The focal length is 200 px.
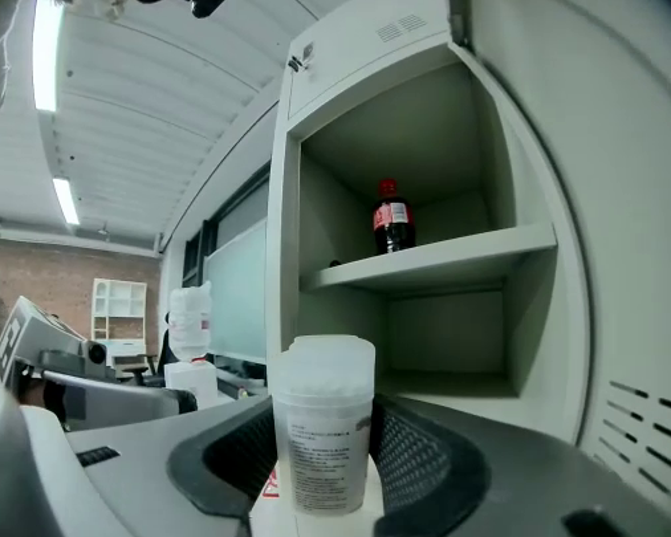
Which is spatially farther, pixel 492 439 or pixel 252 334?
pixel 252 334

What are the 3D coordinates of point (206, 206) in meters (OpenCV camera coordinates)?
(-1.616, -0.822, 2.257)

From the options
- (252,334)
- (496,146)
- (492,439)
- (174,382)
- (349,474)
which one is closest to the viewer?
(492,439)

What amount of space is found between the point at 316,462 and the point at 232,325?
1973 millimetres

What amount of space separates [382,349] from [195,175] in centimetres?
272.9

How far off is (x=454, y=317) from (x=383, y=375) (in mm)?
222

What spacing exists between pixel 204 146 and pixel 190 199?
752 mm

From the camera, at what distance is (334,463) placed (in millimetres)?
64

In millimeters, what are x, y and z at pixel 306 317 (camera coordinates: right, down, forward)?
(-38, 64, 257)

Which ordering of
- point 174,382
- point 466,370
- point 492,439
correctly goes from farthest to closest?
point 174,382 > point 466,370 > point 492,439

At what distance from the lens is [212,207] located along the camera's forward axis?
2292mm

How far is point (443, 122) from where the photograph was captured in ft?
0.821

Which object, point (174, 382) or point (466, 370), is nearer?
point (466, 370)

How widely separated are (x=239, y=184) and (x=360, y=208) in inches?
81.44

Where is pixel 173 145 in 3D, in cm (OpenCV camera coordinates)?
(-160.4, -129.2, 155.1)

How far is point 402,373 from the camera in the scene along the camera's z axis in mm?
451

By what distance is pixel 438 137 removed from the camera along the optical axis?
279mm

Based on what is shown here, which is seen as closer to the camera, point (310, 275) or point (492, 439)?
point (492, 439)

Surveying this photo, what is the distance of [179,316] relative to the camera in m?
0.977

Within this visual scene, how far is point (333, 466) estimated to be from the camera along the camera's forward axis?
6.3cm

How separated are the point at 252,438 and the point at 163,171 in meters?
2.917

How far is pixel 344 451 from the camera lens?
66 millimetres

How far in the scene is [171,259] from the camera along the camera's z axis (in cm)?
276.2
